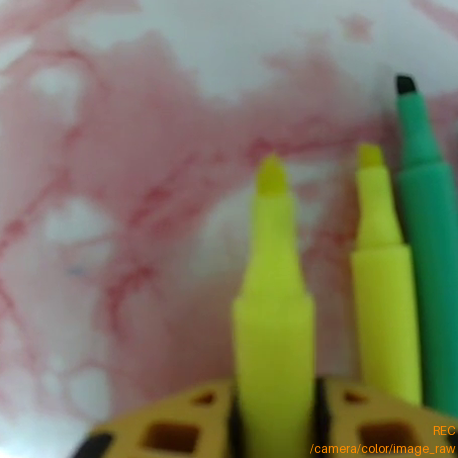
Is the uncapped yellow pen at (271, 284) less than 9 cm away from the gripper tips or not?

yes

